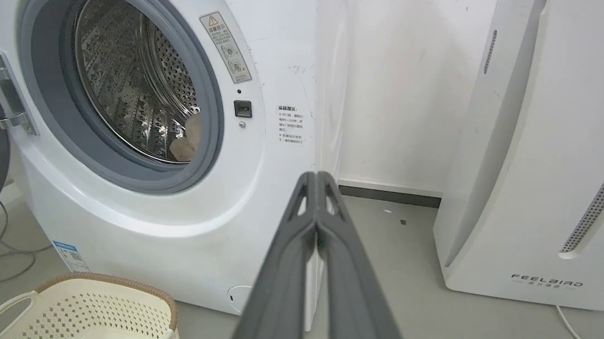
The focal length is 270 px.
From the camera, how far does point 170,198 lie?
1.565 ft

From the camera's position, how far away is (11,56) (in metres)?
0.410

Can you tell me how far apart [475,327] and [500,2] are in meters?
0.655

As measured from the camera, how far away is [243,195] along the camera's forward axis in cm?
42.4

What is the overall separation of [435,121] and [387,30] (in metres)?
0.290

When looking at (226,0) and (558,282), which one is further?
(558,282)

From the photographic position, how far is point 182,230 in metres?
0.492

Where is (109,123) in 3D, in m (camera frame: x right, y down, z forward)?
(-0.387, -0.092, 0.551)

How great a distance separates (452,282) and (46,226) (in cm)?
92.2

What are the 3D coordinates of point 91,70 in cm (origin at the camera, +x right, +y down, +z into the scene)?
(-39.7, -18.8, 51.3)

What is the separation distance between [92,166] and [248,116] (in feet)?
1.090

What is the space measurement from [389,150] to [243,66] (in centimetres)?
64.4

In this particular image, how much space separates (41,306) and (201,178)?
394 millimetres

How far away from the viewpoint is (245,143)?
0.383 meters

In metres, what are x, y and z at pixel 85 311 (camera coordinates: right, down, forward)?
(-0.437, 0.288, 0.552)

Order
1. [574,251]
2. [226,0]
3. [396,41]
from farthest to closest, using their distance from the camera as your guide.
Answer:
[396,41], [574,251], [226,0]

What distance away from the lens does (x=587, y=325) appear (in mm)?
550

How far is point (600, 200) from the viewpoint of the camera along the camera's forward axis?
1.429 ft

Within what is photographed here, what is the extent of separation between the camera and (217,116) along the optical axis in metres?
0.371

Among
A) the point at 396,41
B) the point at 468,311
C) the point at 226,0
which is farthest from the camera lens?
the point at 396,41

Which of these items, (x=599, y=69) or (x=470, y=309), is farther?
(x=470, y=309)

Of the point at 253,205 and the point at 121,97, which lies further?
the point at 121,97

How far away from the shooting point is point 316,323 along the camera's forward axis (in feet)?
1.942
